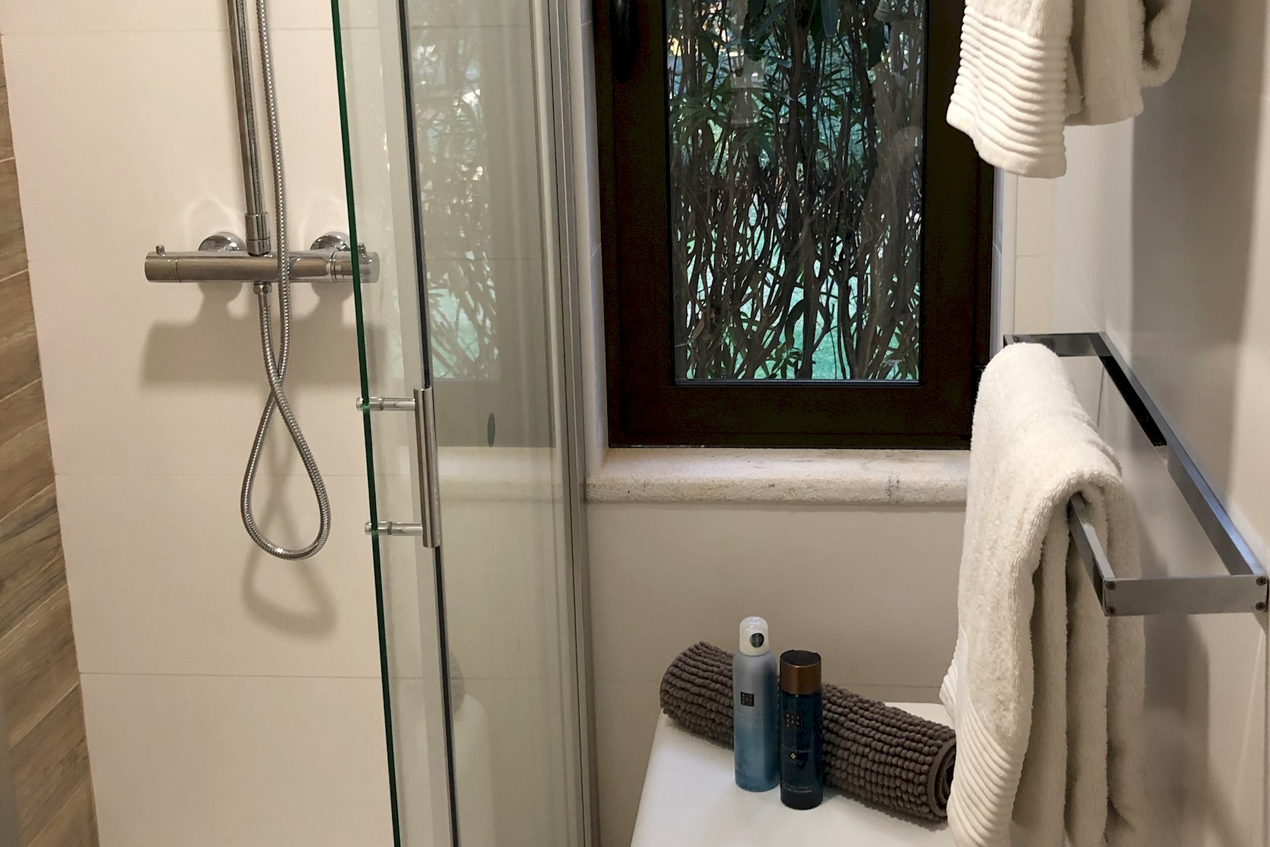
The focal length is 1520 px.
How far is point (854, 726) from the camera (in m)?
1.756
